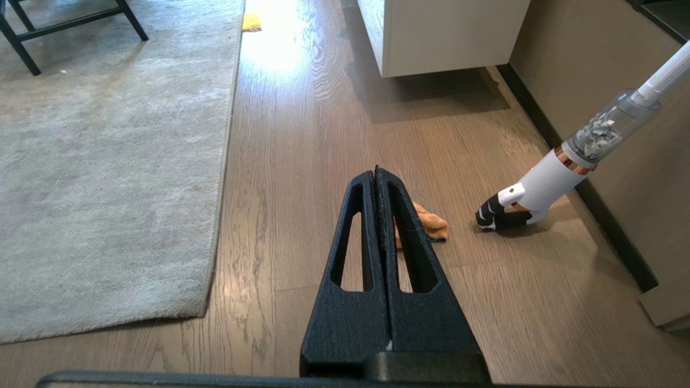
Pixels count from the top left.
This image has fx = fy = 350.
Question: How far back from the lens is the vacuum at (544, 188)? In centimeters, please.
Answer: About 69.9 cm

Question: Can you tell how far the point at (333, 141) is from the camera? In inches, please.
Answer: About 39.7 in

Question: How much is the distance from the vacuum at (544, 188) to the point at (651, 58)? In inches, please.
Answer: About 12.1 in

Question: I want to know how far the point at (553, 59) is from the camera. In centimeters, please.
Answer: About 89.7 cm

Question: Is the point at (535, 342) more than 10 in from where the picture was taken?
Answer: Yes

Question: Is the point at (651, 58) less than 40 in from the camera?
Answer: Yes

